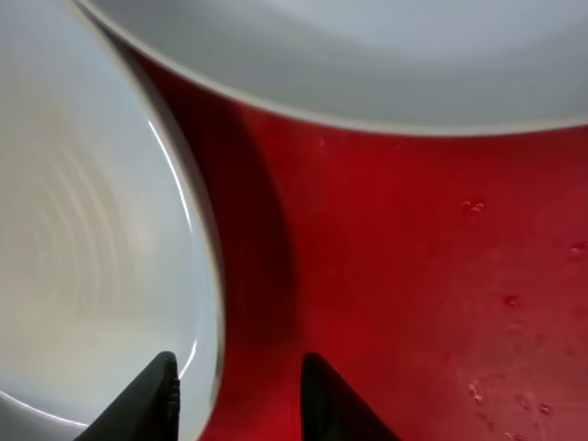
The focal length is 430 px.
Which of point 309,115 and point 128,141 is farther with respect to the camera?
point 128,141

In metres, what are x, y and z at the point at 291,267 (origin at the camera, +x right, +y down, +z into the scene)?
(-0.001, 0.012, 0.109)

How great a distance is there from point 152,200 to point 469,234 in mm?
76

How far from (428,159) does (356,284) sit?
0.034m

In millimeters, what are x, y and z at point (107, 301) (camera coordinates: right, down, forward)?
(-57, 25, 125)

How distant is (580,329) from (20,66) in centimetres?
14.6

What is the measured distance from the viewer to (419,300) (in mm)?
104

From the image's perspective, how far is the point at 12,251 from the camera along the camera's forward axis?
0.426 ft

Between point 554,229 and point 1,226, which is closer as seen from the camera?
point 554,229

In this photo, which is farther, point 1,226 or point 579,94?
point 1,226

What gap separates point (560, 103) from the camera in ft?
0.256

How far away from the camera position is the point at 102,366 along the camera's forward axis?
13.3cm

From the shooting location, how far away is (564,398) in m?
0.104

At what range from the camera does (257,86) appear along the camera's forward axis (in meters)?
0.080

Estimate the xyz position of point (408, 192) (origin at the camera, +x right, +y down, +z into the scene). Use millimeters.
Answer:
(24, -6, 96)

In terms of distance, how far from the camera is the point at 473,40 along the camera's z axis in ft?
0.256

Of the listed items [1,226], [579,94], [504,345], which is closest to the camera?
[579,94]

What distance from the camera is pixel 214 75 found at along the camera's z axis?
79mm

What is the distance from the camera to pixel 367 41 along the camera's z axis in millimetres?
81

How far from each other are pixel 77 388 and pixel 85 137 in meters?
0.088

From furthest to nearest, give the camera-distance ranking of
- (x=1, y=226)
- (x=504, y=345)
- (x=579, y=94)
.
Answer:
(x=1, y=226) → (x=504, y=345) → (x=579, y=94)

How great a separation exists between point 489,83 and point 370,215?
3.5 centimetres

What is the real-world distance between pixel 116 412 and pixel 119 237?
6.3cm
